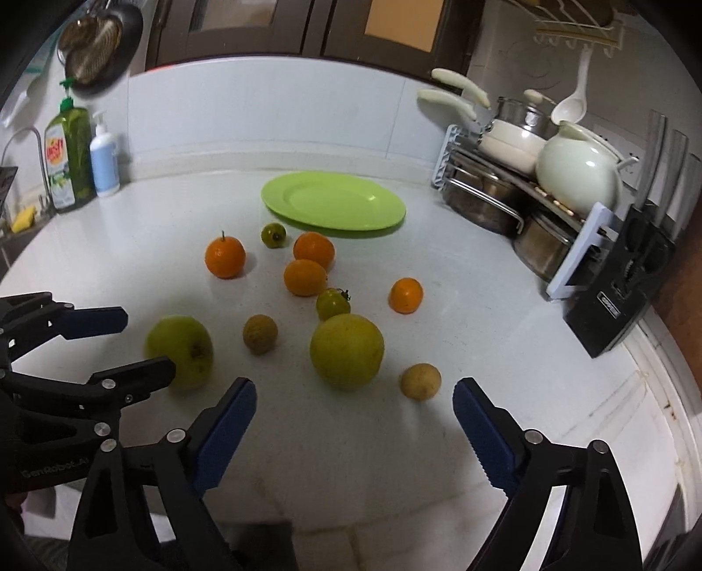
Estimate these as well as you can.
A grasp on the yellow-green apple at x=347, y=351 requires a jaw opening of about 48 millimetres.
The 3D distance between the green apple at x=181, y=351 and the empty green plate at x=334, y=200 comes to 340 millimetres.
